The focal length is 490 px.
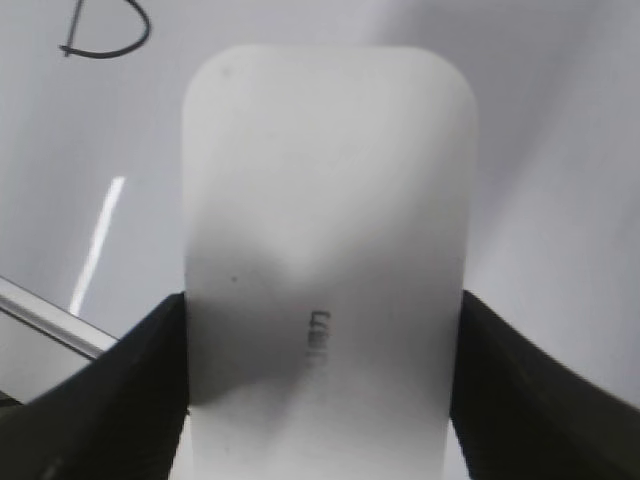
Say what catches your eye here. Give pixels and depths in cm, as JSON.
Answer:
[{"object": "smooth white rounded-oblong plastic eraser", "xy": [324, 230], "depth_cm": 10.1}]

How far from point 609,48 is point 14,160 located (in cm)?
32.3

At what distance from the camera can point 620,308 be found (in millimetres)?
228

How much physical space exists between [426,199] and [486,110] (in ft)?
0.510

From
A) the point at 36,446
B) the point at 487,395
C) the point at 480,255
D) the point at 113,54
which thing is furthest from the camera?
the point at 113,54

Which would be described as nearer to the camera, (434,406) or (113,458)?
(113,458)

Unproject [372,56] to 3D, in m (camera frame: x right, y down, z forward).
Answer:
(0.010, -0.033, 0.097)

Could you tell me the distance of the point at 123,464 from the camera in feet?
0.248

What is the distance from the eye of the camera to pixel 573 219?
0.231 metres

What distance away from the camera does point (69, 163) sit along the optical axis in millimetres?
287

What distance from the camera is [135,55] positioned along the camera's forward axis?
274 mm

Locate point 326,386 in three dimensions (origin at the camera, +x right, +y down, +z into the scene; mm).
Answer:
(1, 36, 106)

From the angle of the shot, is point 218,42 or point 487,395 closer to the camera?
point 487,395

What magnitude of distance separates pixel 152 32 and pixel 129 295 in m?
0.149

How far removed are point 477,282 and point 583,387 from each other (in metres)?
0.168

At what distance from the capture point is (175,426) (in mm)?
102

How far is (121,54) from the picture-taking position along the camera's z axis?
0.903ft

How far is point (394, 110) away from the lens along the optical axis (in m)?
0.098
